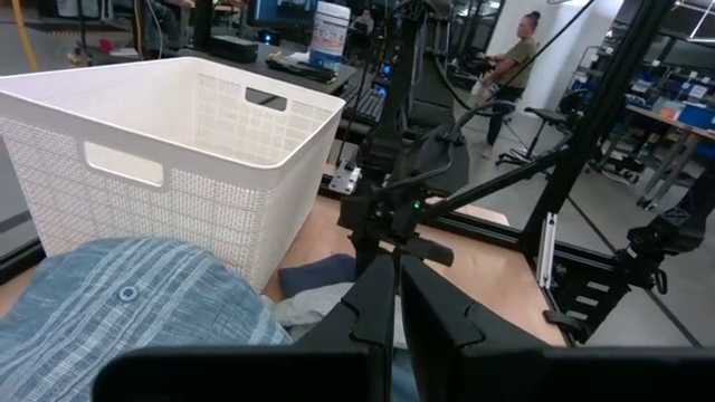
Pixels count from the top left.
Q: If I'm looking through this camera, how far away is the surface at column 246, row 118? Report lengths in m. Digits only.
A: 0.67
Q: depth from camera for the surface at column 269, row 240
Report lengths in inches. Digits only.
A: 16
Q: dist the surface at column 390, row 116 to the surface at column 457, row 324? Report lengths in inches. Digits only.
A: 26
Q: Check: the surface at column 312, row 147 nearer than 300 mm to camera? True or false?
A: False
